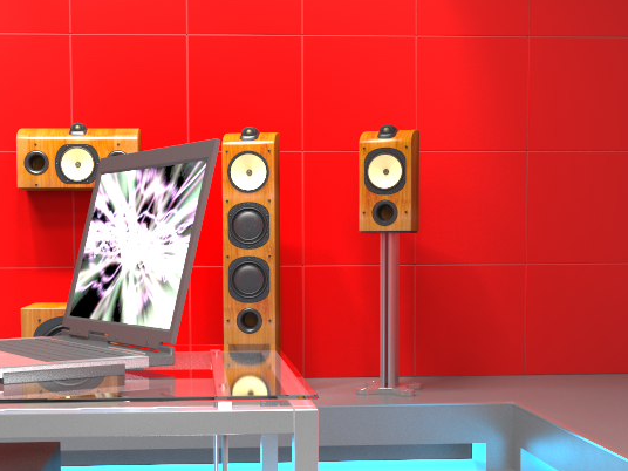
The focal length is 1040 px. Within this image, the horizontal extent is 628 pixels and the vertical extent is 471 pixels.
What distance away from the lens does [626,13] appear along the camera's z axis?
15.6 feet

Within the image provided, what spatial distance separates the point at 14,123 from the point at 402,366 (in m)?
2.00

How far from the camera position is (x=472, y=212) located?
15.3 feet

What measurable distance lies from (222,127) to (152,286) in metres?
3.27

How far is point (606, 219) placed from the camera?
4.75 meters

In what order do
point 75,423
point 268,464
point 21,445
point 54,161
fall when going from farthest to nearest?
point 54,161 > point 268,464 > point 21,445 > point 75,423

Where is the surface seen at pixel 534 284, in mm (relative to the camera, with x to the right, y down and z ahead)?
(985, 221, 4705)

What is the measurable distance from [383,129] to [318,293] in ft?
2.85

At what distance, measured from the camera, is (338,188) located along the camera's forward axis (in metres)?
4.61

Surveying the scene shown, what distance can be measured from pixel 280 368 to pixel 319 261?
10.9 ft

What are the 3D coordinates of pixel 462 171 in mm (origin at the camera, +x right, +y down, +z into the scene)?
(653, -278, 4673)

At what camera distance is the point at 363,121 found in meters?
4.62

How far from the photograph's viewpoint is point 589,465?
3.13m

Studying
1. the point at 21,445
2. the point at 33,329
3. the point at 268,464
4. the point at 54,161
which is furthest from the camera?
the point at 54,161

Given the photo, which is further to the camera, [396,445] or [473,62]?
[473,62]

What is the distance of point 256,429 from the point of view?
1.05 metres

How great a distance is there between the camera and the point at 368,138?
4.10 m

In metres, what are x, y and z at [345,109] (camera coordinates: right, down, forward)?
(0.13, -0.55, 4.61)

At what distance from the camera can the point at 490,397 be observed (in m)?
4.00

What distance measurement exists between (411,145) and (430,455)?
47.4 inches

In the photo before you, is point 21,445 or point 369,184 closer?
point 21,445

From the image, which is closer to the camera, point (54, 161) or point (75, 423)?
point (75, 423)

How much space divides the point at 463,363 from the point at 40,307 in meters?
1.90
